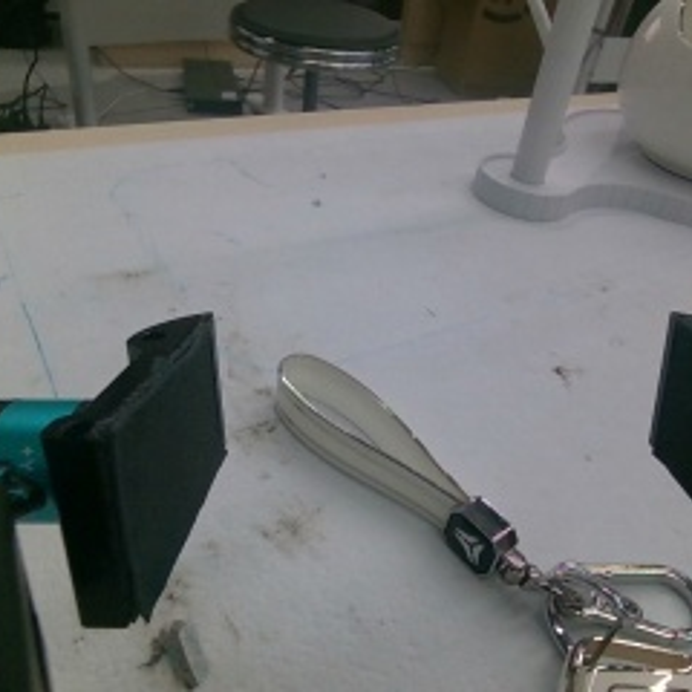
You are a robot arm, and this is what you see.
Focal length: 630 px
A gripper closing on the strap seen at (335, 413) needs an opening of about 2.3 centimetres.
The strap seen at (335, 413) has a depth from the camera of 20.1 centimetres.
In the real world, the longest dimension of the strap seen at (335, 413) is about 7.0 centimetres.
